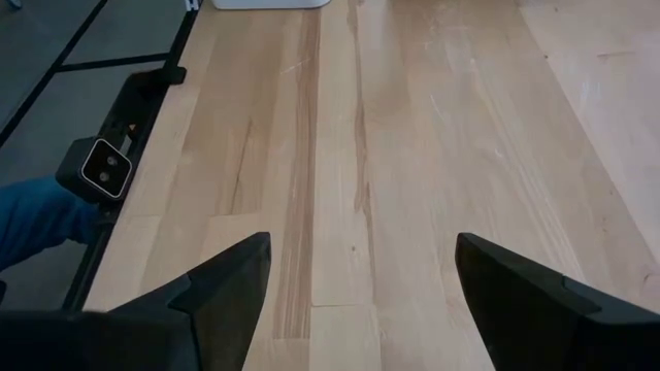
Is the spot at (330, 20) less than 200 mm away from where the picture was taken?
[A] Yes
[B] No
B
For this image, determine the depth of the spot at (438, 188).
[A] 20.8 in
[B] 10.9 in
B
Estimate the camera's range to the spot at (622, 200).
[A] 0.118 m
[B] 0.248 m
B
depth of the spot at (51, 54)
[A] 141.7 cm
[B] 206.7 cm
B
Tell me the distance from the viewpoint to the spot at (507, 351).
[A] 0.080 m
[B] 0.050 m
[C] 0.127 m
A
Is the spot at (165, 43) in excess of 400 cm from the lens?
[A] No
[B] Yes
A
